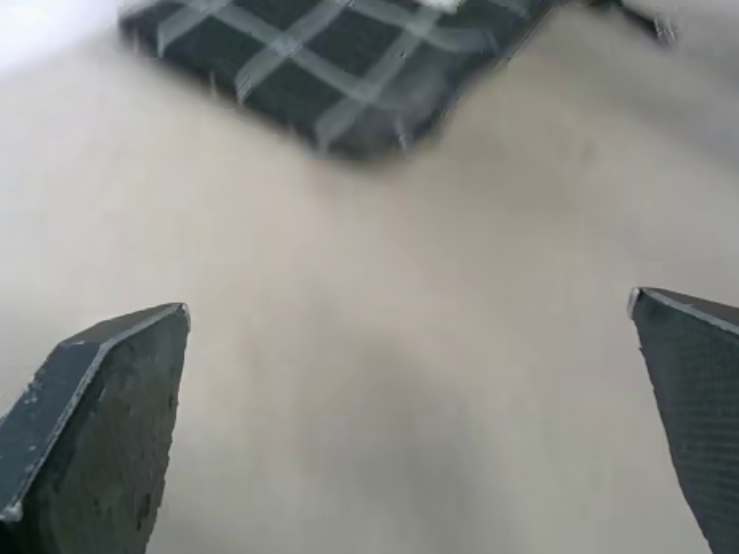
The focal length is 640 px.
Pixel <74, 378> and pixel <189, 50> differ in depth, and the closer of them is pixel <74, 378>.
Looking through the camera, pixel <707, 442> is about three inches away.
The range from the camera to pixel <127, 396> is three inches.
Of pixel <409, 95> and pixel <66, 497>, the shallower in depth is pixel <66, 497>.
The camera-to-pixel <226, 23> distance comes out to nine inches.
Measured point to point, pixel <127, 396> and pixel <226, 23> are seven inches apart.
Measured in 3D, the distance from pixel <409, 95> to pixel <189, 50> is three inches.
